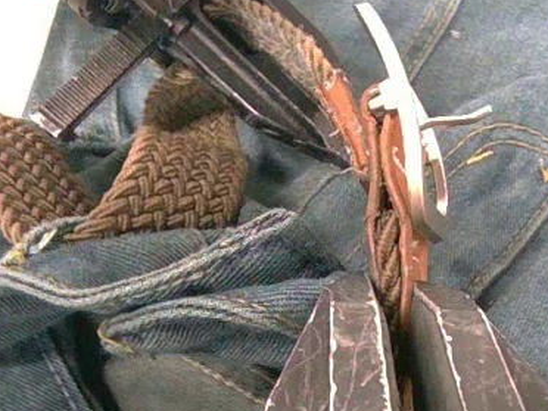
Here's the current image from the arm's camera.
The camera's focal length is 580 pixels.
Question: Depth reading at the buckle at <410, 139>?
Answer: 95 millimeters

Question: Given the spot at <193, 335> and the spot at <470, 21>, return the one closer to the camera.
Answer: the spot at <193, 335>

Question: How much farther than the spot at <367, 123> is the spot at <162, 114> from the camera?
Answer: 65 millimeters

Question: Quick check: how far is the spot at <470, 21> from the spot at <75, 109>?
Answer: 151 millimeters

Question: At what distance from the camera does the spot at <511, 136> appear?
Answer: 189 millimeters

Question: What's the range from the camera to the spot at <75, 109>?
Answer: 181 millimeters

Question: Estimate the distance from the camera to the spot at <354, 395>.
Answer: 62 millimeters

